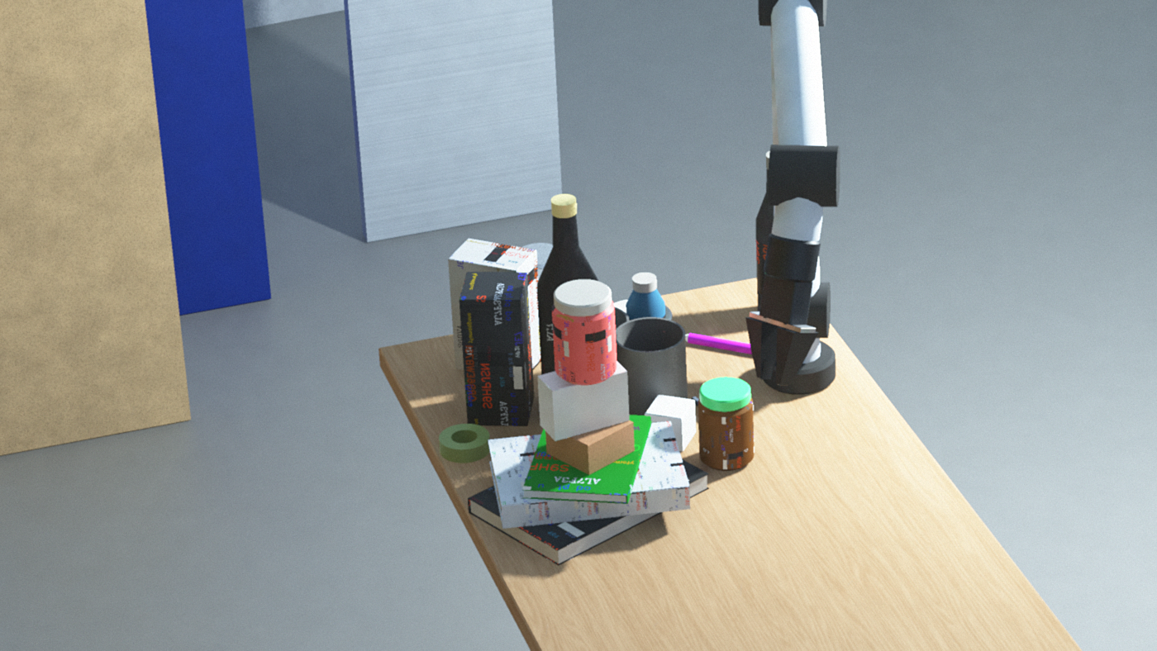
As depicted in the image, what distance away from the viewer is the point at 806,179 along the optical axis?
159.94 inches

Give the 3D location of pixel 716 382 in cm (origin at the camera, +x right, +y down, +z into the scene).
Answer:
(16.5, 6.9, 433.9)

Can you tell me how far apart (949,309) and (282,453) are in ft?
3.714

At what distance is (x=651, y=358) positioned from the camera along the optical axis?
439.9 centimetres

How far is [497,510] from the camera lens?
4255mm

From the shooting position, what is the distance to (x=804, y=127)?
4109 mm

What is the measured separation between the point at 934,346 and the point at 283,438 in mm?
1055

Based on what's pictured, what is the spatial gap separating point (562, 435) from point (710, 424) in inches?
7.88

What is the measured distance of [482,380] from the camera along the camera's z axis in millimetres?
4436

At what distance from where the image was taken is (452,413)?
449.7cm

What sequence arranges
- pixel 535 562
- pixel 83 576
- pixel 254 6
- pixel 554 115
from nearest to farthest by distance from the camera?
pixel 535 562 < pixel 83 576 < pixel 554 115 < pixel 254 6

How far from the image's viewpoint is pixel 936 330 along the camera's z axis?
586.4 cm

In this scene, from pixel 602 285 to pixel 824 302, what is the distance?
38.4 cm

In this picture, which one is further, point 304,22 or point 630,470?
point 304,22

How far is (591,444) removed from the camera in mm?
4215

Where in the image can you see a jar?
[726, 424]

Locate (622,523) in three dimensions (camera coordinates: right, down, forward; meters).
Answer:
(0.052, 0.231, 4.235)

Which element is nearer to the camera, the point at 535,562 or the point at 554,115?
the point at 535,562
